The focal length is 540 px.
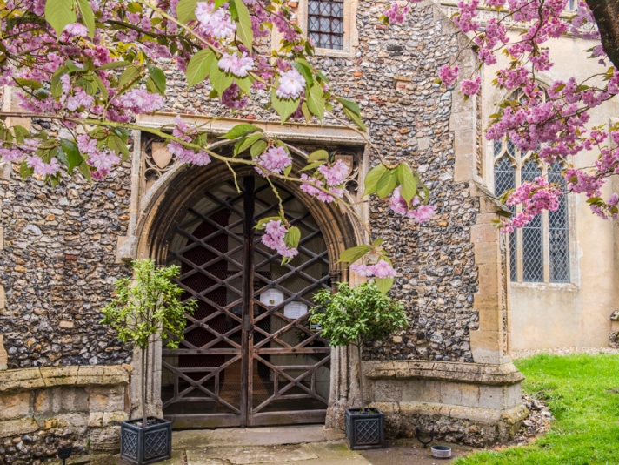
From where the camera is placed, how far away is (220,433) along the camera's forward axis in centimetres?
645

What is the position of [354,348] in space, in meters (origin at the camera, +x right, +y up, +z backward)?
(0.54, -1.41, -6.59)

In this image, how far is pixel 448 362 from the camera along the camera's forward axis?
6.41 m

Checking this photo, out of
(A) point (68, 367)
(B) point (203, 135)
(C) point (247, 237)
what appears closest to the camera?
(B) point (203, 135)

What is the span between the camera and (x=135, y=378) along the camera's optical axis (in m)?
6.04

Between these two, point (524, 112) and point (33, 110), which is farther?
point (524, 112)

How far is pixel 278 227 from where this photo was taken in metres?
2.46

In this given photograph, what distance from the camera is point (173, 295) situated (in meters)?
5.86

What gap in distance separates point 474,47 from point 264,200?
128 inches

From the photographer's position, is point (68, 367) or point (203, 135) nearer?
point (203, 135)

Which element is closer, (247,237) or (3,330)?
(3,330)

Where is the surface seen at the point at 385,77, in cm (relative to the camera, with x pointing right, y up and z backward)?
(100, 203, -709)

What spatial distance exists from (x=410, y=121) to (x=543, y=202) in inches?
82.8

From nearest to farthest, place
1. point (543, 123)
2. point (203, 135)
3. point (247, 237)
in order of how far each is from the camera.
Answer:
1. point (203, 135)
2. point (543, 123)
3. point (247, 237)

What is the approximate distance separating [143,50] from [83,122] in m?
2.02

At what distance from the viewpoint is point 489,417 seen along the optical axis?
603 centimetres

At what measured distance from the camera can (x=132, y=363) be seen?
239 inches

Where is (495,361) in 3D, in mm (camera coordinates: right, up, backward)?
(2109, -1466, -6139)

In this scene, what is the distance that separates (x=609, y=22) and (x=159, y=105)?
2.69 metres

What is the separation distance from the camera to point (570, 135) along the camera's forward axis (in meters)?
5.18

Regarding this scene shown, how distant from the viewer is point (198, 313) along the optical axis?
275 inches

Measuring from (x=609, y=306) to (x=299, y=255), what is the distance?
870 centimetres

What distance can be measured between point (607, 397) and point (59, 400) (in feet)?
21.7
